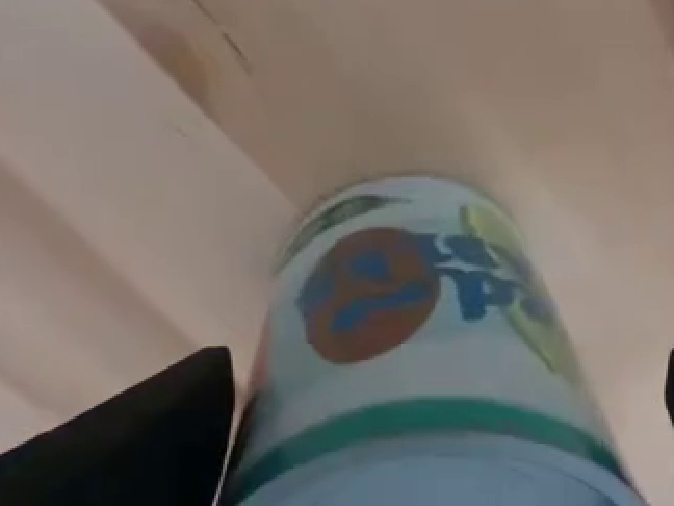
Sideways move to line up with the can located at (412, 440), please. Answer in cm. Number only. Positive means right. -0.9
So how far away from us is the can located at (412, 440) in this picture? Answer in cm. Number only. 7.4
